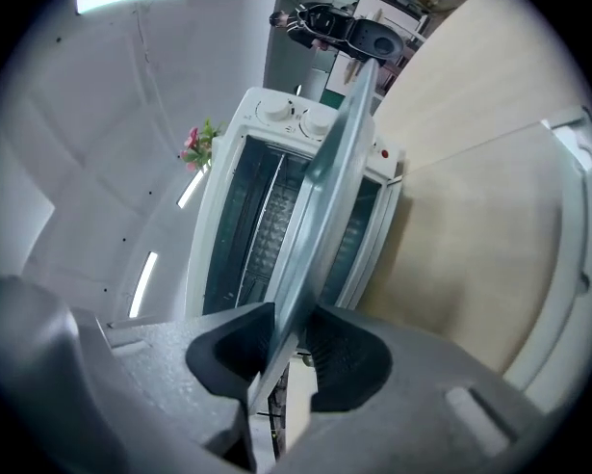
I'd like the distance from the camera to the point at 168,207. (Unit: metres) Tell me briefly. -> The point at 168,207 has a depth from the camera of 2.718 metres.
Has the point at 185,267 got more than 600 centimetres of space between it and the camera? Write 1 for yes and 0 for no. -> 0
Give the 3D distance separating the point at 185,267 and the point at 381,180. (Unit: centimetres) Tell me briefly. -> The point at 185,267 and the point at 381,180 sit about 436.7 centimetres from each other.
